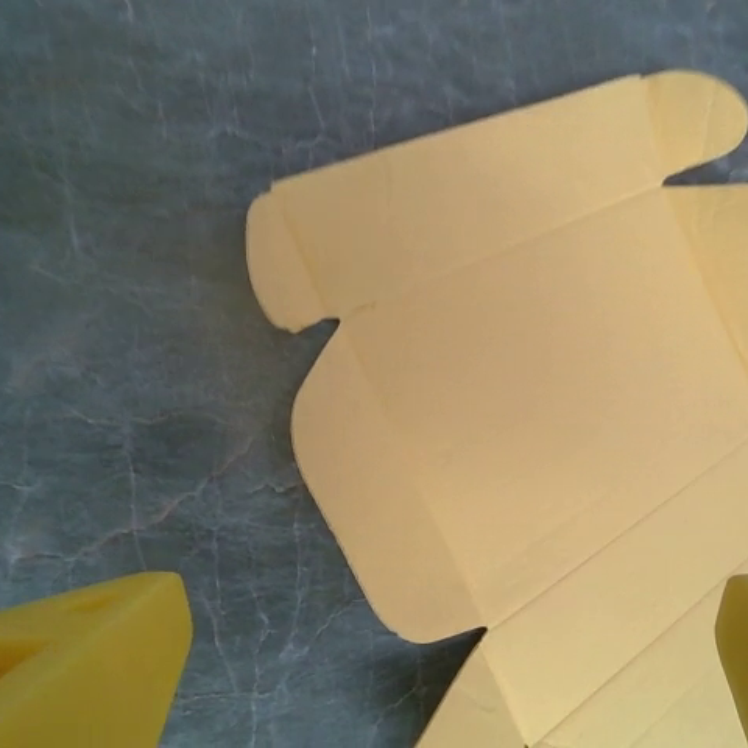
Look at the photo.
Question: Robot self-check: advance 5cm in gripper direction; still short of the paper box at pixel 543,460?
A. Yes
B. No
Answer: A.

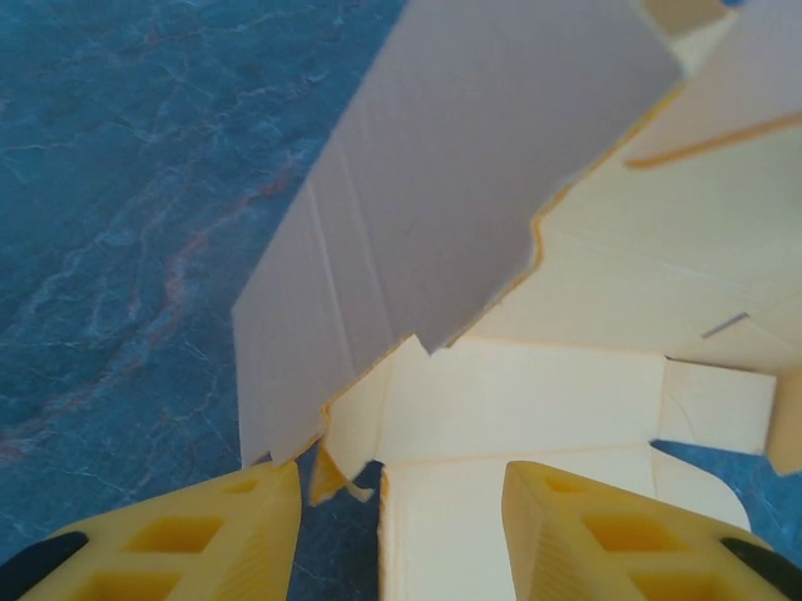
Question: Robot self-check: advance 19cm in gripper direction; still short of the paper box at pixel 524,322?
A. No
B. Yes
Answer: A.

